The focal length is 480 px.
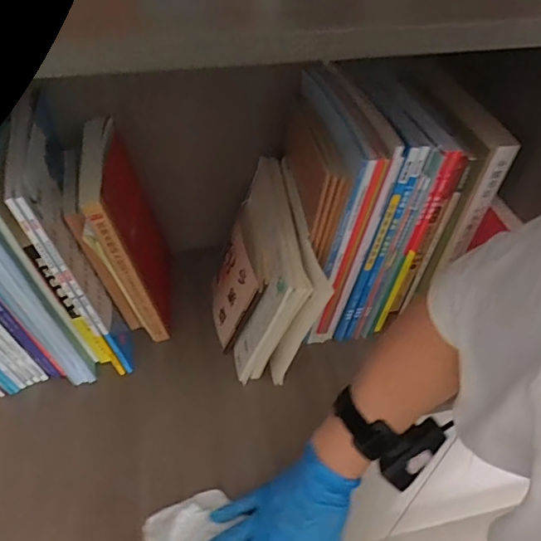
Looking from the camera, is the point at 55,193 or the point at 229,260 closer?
the point at 55,193

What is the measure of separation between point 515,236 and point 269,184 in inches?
13.96

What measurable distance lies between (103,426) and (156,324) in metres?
0.133

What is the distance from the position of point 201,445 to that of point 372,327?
0.260 metres

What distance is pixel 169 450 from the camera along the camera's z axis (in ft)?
1.750

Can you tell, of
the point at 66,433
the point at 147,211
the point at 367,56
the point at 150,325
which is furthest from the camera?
the point at 147,211

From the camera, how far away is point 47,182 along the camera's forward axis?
489 millimetres

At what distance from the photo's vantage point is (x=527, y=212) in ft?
1.933

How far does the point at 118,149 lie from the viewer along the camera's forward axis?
1.872ft

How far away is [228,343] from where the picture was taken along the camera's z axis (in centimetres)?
61.8

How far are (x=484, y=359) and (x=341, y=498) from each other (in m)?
0.199

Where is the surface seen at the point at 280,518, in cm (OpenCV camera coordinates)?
(0.9, 22.5, 43.4)

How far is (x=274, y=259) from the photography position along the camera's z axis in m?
0.533

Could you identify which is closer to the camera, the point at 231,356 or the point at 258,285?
the point at 258,285

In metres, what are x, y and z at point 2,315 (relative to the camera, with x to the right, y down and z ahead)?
(-0.278, 0.047, 0.495)

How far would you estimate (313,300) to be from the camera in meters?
0.504

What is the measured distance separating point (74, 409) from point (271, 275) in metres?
0.280

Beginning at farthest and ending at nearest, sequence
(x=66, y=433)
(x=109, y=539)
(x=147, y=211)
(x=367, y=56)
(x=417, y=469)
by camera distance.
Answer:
(x=147, y=211)
(x=66, y=433)
(x=109, y=539)
(x=417, y=469)
(x=367, y=56)

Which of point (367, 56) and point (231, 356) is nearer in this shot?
point (367, 56)

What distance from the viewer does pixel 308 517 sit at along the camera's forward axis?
42.5 cm

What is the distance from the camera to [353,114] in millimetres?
498

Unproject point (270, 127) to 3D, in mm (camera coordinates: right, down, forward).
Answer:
(1, -203, 676)

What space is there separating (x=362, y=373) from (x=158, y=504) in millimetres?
277
